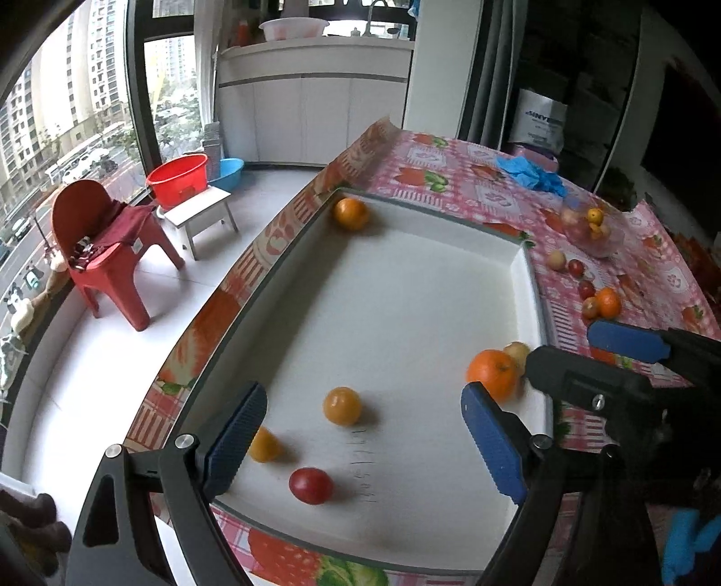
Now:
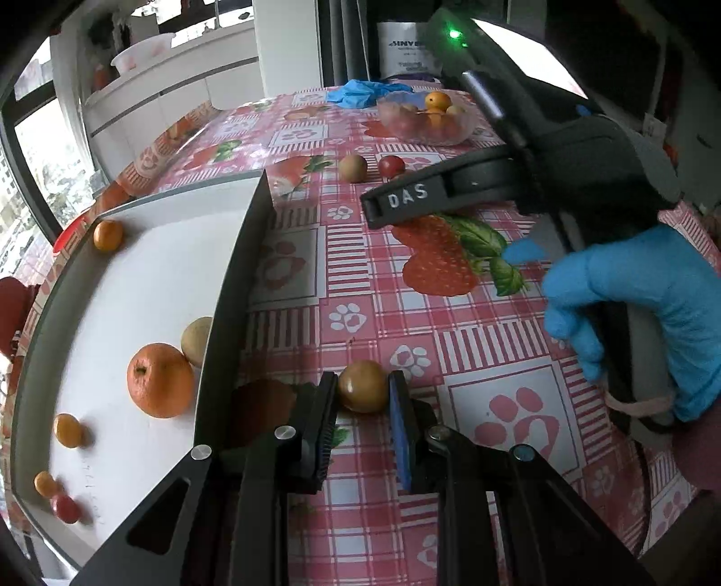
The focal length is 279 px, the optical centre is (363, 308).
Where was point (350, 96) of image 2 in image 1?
[525, 175]
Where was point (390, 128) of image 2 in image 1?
[565, 227]
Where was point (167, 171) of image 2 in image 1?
[376, 172]
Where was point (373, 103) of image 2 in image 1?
[538, 189]
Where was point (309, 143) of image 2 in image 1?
[511, 214]
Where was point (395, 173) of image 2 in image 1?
[578, 275]
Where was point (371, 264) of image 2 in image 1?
[577, 337]
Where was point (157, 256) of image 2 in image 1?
[422, 264]
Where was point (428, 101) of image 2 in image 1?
[591, 215]
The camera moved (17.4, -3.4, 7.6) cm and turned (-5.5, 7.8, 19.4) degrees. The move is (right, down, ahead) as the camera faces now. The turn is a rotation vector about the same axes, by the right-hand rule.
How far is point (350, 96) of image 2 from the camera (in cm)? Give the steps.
Same point in image 1: (525, 175)
Lens distortion: too large to triangulate
Depth by eye ~ 37.4 cm
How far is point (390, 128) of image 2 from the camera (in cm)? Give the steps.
Same point in image 1: (565, 227)
Lens distortion: too large to triangulate
Depth by eye ~ 26.8 cm
